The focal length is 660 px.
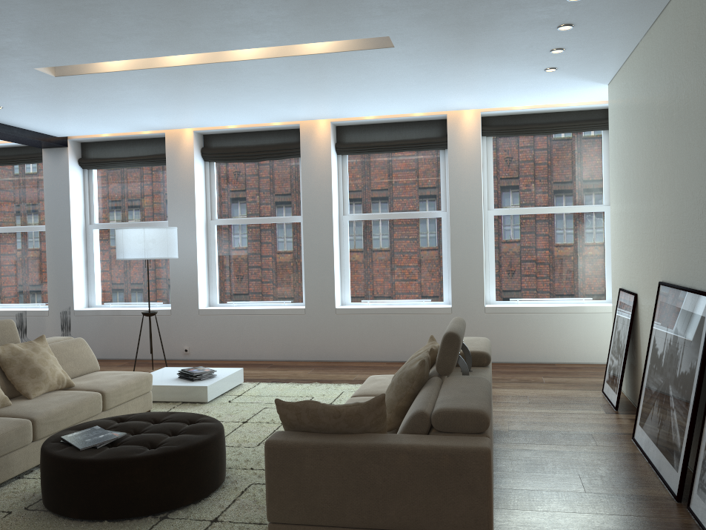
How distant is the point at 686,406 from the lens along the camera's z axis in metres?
3.68

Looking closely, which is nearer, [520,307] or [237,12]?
[237,12]

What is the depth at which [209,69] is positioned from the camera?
564 centimetres

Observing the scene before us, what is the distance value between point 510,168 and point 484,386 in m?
5.16

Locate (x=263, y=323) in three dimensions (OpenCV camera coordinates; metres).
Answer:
(-1.15, 0.75, 8.45)

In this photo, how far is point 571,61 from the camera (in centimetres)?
566

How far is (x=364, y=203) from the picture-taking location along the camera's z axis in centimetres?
850

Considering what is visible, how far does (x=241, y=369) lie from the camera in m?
6.93

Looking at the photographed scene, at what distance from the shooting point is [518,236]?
8081mm

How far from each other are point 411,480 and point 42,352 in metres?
3.55

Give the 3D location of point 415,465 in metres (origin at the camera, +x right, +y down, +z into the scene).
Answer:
(0.27, 0.86, 2.81)

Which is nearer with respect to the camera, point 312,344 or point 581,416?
point 581,416

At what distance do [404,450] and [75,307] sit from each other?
7.41m

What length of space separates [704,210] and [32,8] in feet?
13.9

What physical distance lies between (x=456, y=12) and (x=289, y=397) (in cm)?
375

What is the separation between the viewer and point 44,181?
9047 millimetres

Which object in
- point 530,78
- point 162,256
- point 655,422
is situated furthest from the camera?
point 162,256

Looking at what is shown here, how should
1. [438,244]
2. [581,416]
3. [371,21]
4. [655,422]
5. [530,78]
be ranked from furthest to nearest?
1. [438,244]
2. [530,78]
3. [581,416]
4. [371,21]
5. [655,422]

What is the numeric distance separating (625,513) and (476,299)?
14.8 feet

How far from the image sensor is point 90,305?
367 inches

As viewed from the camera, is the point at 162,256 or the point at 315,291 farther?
the point at 315,291

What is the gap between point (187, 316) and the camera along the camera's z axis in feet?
28.4

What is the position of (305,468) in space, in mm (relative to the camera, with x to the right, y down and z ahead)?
(-209, 897, 2911)
